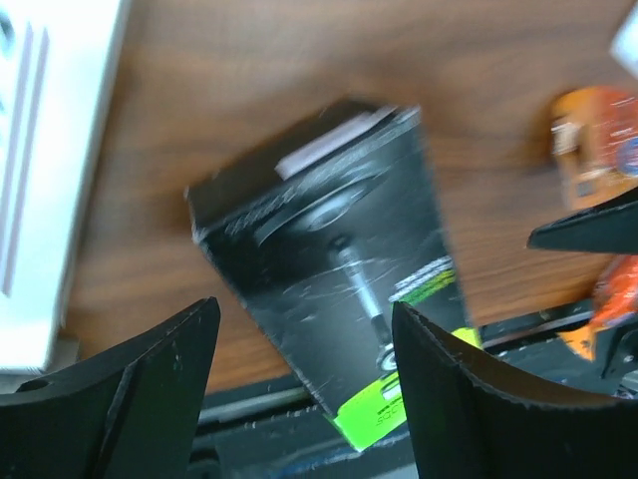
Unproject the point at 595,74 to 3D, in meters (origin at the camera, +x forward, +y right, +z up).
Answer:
(0.252, 0.177, 0.110)

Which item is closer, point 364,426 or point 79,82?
point 79,82

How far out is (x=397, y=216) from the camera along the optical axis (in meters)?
0.174

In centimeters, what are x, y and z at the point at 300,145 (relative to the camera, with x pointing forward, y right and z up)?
(17.1, -1.1, 4.3)

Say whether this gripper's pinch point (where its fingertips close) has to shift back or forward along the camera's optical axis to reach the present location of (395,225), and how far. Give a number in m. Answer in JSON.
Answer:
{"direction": "forward", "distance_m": 0.027}

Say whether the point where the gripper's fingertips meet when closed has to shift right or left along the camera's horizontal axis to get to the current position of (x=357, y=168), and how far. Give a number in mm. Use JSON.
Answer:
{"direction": "right", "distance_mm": 21}

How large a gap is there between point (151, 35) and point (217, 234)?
0.284 ft

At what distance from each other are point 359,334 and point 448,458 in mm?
116

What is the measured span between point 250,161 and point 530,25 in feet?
0.583

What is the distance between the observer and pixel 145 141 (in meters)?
0.172

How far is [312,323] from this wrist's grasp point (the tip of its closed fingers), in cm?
3.7

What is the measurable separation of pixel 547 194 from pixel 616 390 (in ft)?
1.084

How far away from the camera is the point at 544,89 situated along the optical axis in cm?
24.2

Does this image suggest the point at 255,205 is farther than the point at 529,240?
No

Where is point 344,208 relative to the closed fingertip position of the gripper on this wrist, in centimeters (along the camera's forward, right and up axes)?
(1.4, 1.6, 3.9)

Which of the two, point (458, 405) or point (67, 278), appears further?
point (67, 278)

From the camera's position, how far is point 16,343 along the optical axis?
154 millimetres

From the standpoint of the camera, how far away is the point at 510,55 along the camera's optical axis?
222 millimetres

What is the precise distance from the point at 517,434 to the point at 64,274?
0.170 metres

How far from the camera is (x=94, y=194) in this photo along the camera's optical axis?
0.173m

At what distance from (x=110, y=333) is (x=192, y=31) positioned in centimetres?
15.5

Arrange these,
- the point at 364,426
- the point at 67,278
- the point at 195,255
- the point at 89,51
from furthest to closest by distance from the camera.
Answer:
the point at 364,426, the point at 195,255, the point at 67,278, the point at 89,51

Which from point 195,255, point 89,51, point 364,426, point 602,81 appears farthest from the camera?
point 602,81

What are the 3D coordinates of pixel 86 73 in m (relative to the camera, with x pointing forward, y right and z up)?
(0.126, -0.078, 0.055)

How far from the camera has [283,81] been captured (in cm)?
18.3

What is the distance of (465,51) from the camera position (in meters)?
0.210

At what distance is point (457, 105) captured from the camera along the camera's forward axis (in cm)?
22.3
